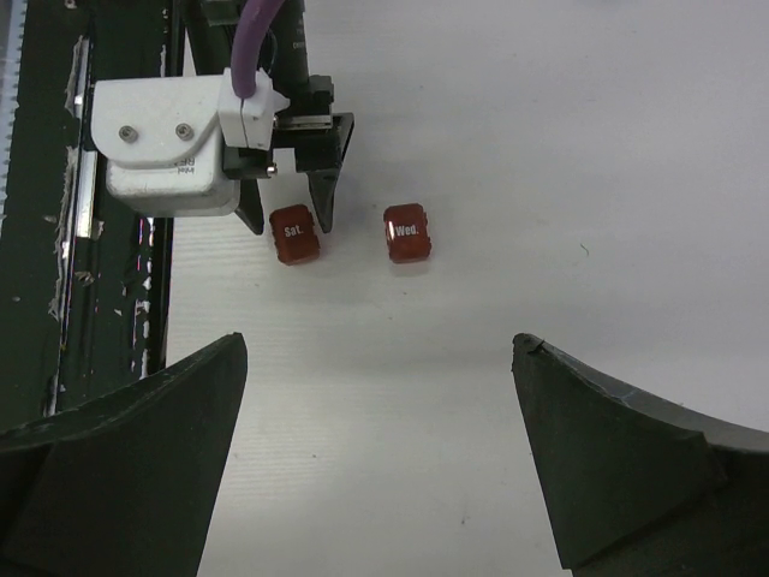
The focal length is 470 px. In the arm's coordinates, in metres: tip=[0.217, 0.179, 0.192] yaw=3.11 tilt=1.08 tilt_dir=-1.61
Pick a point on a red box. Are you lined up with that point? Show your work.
Red box: pixel (292, 222)
Going straight down, the gripper lands at: (376, 364)
Gap right in the image ≈ -0.059 m
Gap up in the image ≈ 0.095 m
Image right, in the arm's axes = (cos(yaw), sin(yaw)) = (cos(3.11), sin(3.11)) = (-1.000, 0.032)
Image up, in the arm's axes = (-sin(yaw), cos(yaw)) = (-0.032, -1.000)
Move = gap right × image right + gap up × image up = -0.059 × (-1.000, 0.032) + 0.095 × (-0.032, -1.000) = (0.056, -0.097) m
New position = tip + move = (0.217, 0.179) + (0.056, -0.097) = (0.273, 0.082) m
Length of the move = √(0.056² + (-0.097)²) = 0.112 m
Lined up (within 0.02 m)? 0.112 ≥ 0.02, so no
